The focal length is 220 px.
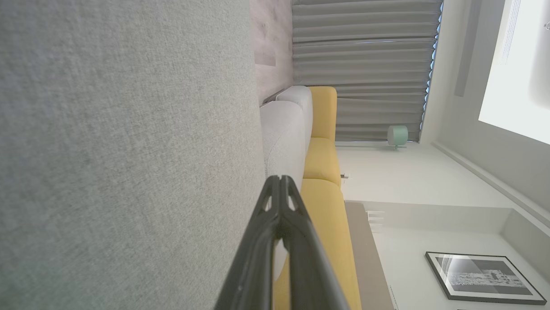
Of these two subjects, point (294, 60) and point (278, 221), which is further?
point (294, 60)

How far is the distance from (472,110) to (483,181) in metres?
1.027

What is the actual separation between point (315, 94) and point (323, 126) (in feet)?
1.357

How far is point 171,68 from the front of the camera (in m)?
0.159

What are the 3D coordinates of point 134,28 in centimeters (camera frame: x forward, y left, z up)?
(12.9, 8.2, 7.4)

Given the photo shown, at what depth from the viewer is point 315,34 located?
3.303m

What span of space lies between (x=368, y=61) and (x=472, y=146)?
1803 millimetres

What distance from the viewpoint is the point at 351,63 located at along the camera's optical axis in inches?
132.08

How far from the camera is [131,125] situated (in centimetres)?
12.8

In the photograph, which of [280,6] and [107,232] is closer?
[107,232]

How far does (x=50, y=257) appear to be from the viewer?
9.0 centimetres

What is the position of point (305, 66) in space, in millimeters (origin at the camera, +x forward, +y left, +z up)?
(3488, -471, 1385)

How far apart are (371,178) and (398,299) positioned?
1.307m

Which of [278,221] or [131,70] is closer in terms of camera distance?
[278,221]

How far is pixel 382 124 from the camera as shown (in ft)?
11.758

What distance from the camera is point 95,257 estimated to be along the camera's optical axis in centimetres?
10.8

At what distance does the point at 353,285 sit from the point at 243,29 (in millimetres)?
1008

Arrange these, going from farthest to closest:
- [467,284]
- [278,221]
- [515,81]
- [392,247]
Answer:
[515,81]
[392,247]
[467,284]
[278,221]

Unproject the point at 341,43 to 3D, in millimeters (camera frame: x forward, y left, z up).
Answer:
(3285, -976, 1636)

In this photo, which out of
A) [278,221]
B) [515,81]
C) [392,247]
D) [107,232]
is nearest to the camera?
[278,221]

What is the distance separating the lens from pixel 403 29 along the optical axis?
3057 mm

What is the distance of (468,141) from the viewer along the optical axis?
8.981ft

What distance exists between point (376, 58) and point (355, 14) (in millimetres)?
679
